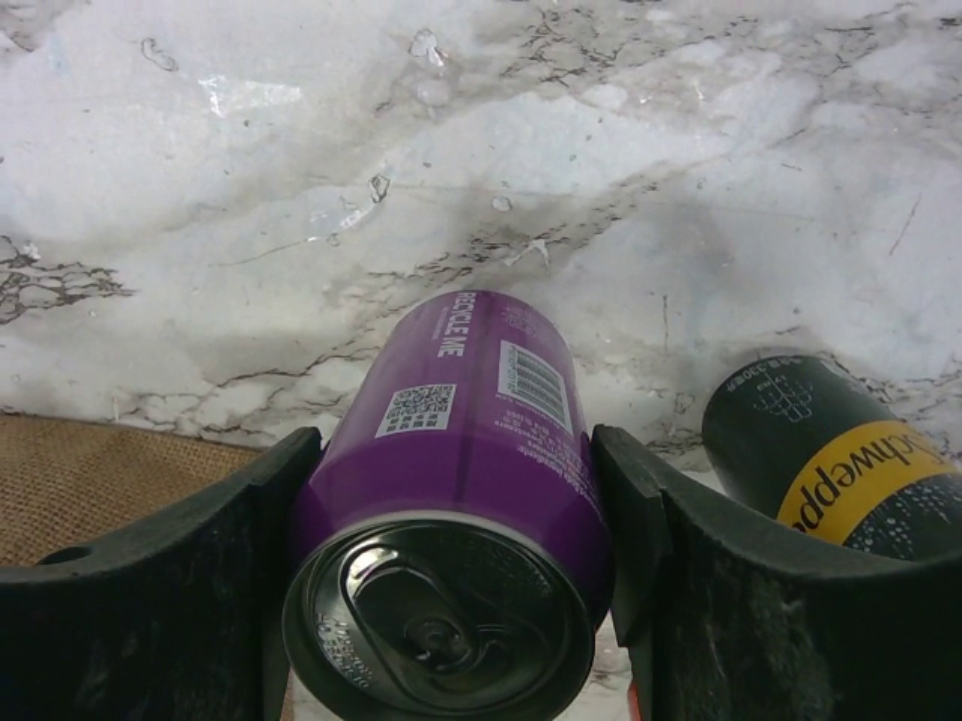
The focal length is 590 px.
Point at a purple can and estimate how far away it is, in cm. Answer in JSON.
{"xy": [448, 597], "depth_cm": 9.9}
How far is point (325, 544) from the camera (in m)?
0.10
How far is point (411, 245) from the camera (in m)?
0.21
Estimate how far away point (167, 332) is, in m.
0.22
